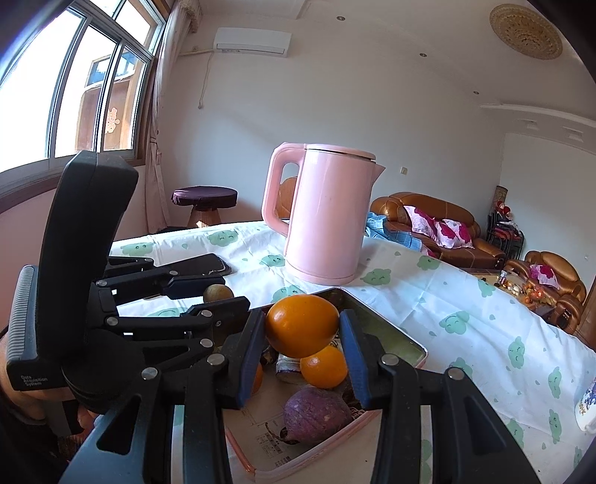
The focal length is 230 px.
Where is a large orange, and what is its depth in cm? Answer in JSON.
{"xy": [303, 323], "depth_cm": 10.9}
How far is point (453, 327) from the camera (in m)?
0.30
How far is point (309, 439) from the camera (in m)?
0.12
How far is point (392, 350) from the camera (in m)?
0.23
